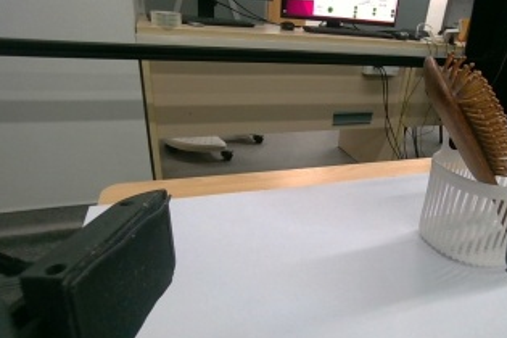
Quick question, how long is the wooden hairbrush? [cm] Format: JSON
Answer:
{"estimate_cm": 11.0}
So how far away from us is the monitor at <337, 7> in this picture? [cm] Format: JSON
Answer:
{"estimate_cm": 170.1}
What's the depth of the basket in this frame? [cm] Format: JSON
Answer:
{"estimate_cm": 32.9}
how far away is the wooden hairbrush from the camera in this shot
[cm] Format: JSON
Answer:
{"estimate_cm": 27.1}
